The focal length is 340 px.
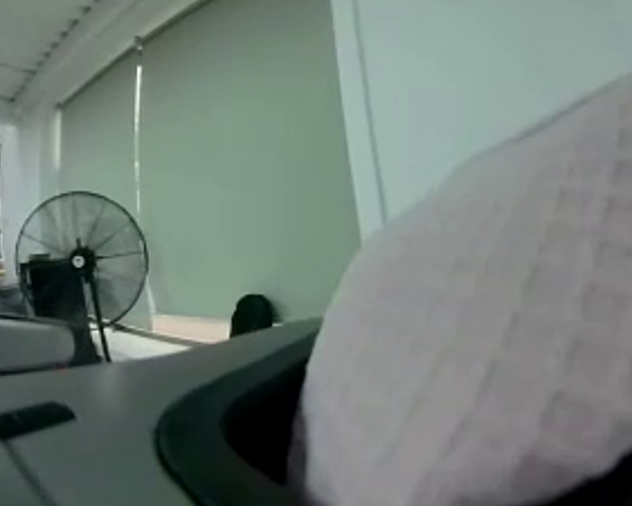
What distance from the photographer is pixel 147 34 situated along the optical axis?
196.7 cm

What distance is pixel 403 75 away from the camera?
97.8cm

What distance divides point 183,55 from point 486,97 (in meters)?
1.791

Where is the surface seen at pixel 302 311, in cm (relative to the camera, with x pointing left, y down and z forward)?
(6.4, 26.7, 162.2)

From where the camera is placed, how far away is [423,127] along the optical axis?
97.9cm

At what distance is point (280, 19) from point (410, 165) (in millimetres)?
1034

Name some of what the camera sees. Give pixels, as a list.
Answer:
- cloth [579, 311]

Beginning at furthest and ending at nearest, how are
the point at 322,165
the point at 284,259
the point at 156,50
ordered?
1. the point at 156,50
2. the point at 284,259
3. the point at 322,165

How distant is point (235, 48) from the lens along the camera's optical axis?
1.579 meters

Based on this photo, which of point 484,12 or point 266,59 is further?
point 266,59

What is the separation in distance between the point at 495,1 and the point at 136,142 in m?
2.274

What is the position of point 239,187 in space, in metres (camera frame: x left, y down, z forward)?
(0.384, -0.309, 1.695)

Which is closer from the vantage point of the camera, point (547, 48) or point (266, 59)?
point (547, 48)

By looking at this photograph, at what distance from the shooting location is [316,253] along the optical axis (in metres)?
1.518

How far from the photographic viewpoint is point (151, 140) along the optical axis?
2.070 m

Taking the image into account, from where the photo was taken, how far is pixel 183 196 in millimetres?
1954

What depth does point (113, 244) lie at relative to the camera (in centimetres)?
193.3

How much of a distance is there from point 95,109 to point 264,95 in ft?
6.188
